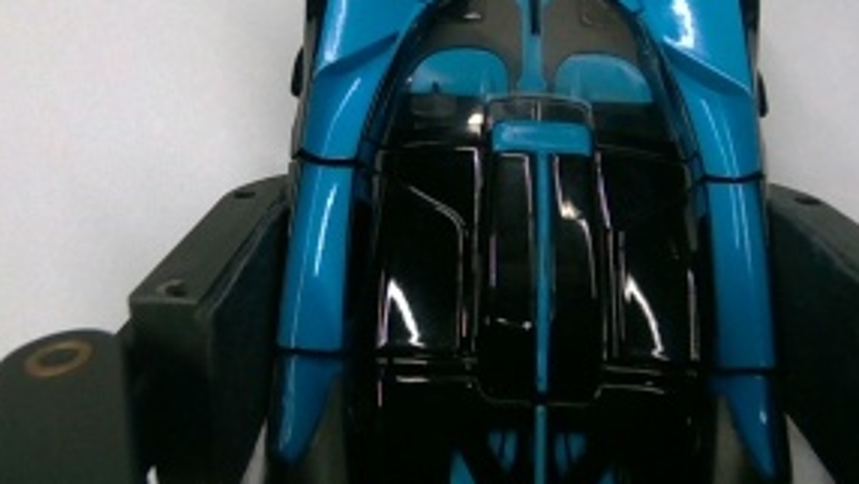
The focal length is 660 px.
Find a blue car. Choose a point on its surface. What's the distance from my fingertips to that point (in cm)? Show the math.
Where the fingertips would meet: pixel (501, 206), depth ≈ 11.2 cm
Blue car: pixel (524, 371), depth ≈ 7.3 cm
Forward = object depth − fingertip depth = 7.3 − 11.2 = -3.9 cm
Right of the fingertips ≈ 0.0 cm
Down from the fingertips ≈ 1.6 cm
Total distance = √(forward² + right² + down²) = √((-3.9)² + 0.0² + 1.6²) = 4.2 cm
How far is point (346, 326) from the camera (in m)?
0.077
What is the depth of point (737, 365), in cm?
7.5
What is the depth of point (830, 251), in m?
0.072
